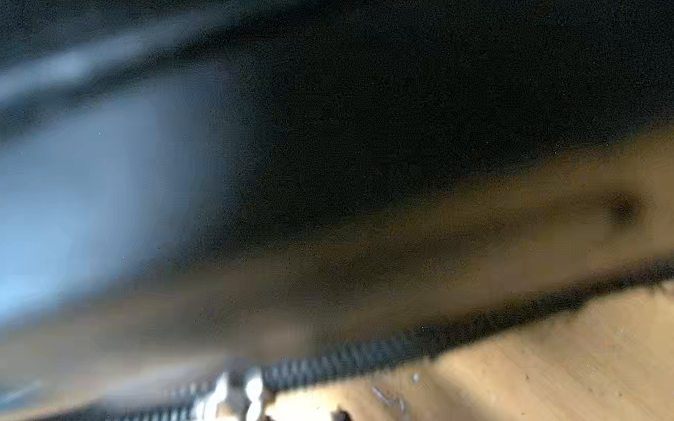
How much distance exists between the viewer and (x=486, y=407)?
14.7 centimetres

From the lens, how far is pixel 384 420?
0.142m

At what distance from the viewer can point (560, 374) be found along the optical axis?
15.5 cm

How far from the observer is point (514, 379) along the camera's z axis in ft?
0.503

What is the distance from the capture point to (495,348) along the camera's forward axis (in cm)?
16.0

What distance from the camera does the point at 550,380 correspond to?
6.05 inches

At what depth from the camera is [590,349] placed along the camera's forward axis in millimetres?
161

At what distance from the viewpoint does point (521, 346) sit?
0.160m
